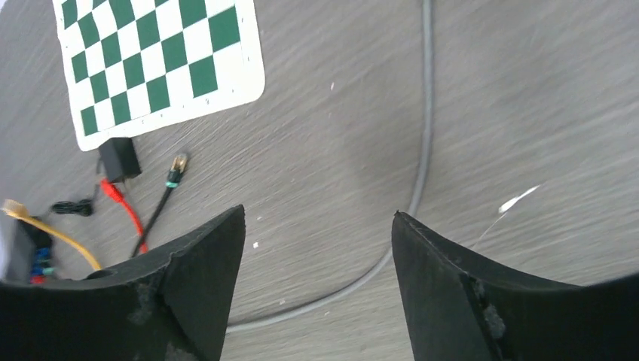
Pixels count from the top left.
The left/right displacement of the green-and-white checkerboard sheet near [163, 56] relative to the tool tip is 0.176 meters left.
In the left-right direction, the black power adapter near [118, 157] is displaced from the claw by 0.239 meters left.
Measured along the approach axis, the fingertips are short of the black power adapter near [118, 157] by 0.184 meters.
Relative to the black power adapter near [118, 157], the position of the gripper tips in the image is lower.
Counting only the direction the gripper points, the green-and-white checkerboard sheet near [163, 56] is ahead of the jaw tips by 0.259 meters.
